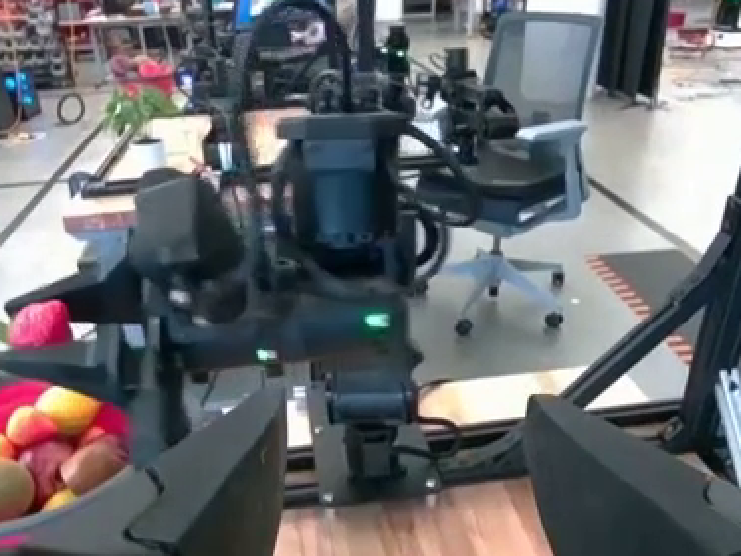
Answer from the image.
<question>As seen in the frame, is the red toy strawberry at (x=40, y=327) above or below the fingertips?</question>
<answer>above</answer>
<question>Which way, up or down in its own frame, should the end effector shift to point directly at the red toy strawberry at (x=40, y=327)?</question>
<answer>down</answer>
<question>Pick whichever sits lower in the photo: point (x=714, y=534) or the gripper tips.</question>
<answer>point (x=714, y=534)</answer>
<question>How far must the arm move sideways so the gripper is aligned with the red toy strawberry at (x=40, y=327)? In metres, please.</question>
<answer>0.176 left</answer>
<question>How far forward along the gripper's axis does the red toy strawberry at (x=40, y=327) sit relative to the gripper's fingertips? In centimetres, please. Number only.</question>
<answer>21.7</answer>
